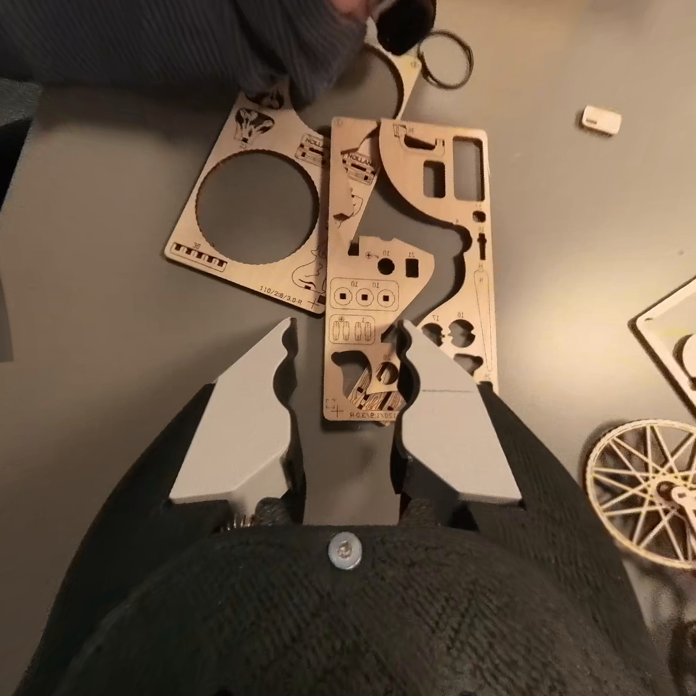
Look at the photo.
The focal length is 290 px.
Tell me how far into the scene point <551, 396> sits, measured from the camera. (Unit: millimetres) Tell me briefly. Roughly 155 millimetres from the viewpoint.
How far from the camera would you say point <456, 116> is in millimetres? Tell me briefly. Maybe 173 millimetres.
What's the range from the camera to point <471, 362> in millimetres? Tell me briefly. About 155 millimetres from the camera.
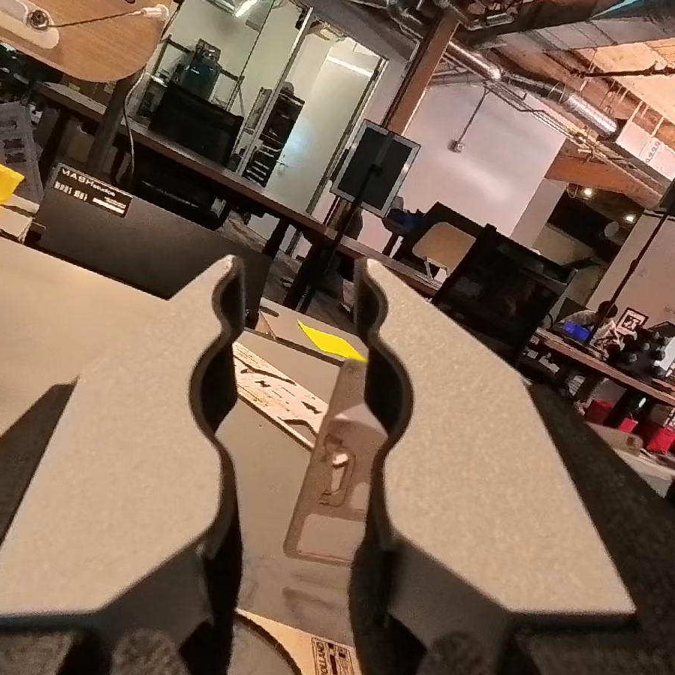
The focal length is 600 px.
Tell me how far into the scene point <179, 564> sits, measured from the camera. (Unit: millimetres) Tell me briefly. Roughly 68 millimetres from the viewpoint.
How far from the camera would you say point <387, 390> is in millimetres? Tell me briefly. Maybe 104 millimetres.
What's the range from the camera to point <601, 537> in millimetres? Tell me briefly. About 74 millimetres from the camera.
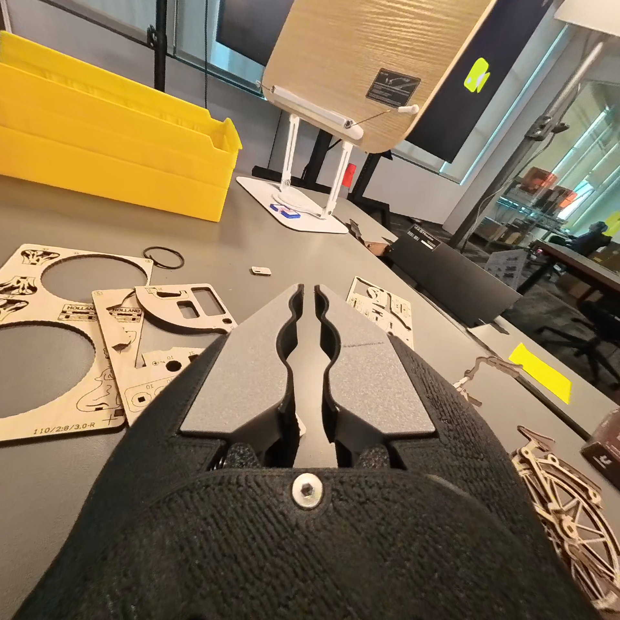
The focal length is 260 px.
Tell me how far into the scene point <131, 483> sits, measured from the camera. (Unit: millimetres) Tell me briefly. Roughly 55 millimetres from the viewpoint.
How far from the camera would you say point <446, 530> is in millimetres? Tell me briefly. Maybe 45 millimetres.
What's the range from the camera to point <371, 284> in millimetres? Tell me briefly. About 388 millimetres from the camera.
